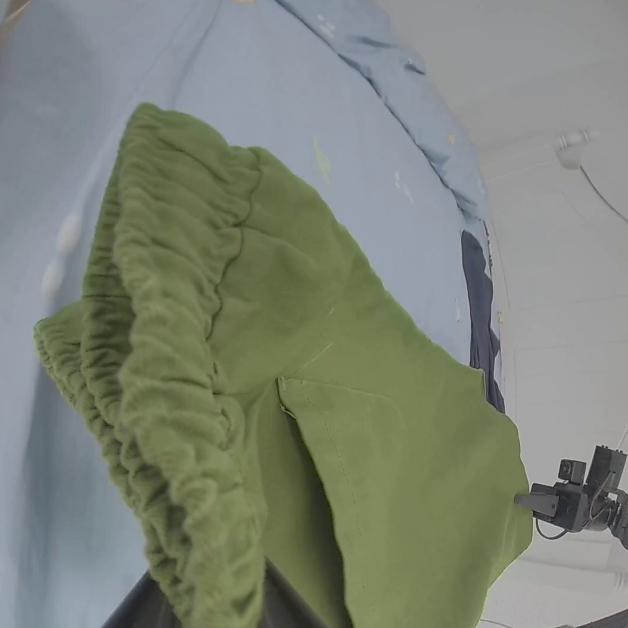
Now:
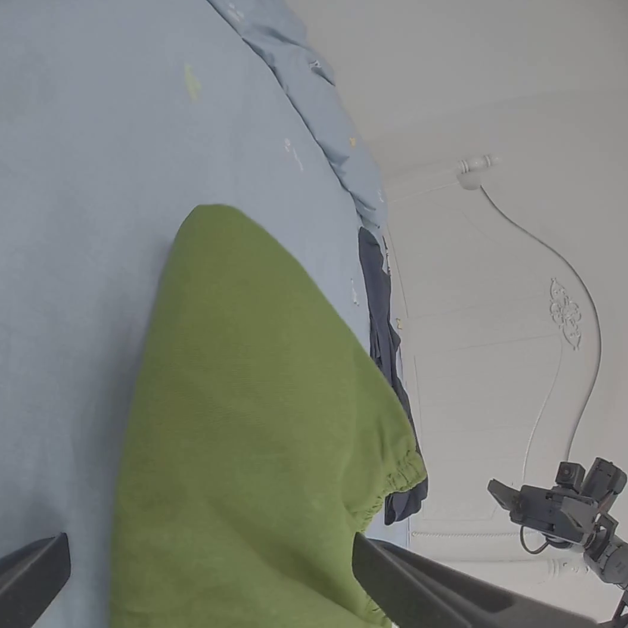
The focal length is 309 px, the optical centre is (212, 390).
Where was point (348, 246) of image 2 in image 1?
[452, 260]
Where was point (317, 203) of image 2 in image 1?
[425, 231]
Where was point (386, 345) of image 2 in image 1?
[486, 354]
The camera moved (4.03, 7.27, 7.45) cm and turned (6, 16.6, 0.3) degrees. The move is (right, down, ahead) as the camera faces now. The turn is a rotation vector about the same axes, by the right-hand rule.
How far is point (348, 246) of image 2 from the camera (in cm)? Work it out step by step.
Match in image 1: (452, 260)
Lens distortion: too large to triangulate
Depth by eye ~ 48.3 cm
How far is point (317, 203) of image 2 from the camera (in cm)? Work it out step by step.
Match in image 1: (425, 231)
Lens distortion: too large to triangulate
Depth by eye ~ 37.6 cm
